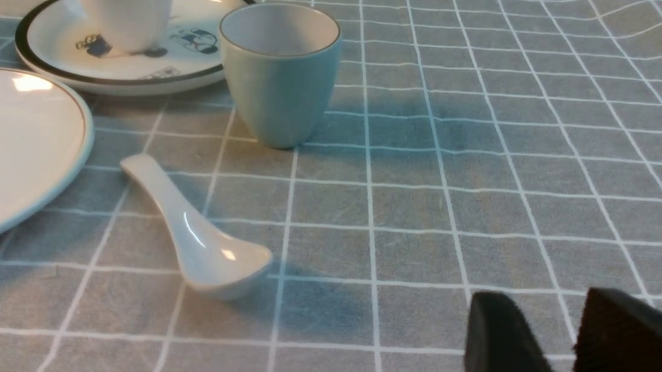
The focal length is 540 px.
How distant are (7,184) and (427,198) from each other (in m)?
0.25

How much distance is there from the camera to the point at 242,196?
0.33 metres

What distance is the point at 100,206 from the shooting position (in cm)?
32.0

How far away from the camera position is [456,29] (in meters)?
0.52

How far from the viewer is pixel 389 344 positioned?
0.26 meters

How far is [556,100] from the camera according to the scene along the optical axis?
0.44 metres

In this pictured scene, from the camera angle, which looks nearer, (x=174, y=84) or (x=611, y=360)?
(x=611, y=360)

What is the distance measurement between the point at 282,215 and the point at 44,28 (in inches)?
10.77

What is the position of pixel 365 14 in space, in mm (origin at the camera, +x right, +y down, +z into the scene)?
(34, -169, 537)

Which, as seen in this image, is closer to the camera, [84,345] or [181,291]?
[84,345]

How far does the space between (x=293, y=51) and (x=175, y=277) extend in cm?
17.3

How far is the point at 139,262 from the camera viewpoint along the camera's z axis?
291 mm

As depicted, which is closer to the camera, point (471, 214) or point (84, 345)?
point (84, 345)

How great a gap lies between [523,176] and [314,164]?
0.14 m

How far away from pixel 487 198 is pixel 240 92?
0.552ft

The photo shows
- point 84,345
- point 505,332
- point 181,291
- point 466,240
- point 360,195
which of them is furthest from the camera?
point 360,195

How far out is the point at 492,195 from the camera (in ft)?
1.14

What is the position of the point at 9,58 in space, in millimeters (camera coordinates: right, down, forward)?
(-251, -99, 436)

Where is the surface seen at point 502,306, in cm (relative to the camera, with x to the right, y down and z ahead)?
(3.2, 2.3, 10.1)

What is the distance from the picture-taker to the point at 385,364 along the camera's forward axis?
252 millimetres

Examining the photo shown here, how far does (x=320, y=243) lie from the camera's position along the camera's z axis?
308 millimetres

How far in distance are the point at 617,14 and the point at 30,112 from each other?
1.767 ft

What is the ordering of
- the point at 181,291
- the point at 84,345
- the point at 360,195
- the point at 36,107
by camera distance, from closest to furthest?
the point at 84,345 < the point at 181,291 < the point at 360,195 < the point at 36,107
